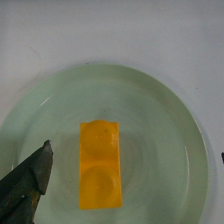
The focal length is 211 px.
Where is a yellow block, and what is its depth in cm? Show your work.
Position in the image: (99, 166)
Endpoints: (100, 119), (100, 208)
Size in pixels = 208 − 119 = 89 px
Physical size ≈ 5.7 cm
Distance = focal length × physical size ÷ size in pixels = 211 × 5.7 ÷ 89 = 13.5 cm
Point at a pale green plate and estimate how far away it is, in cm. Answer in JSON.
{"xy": [165, 113], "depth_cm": 20.0}
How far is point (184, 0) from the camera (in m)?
0.27
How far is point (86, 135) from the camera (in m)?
0.14
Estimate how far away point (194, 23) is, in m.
0.26
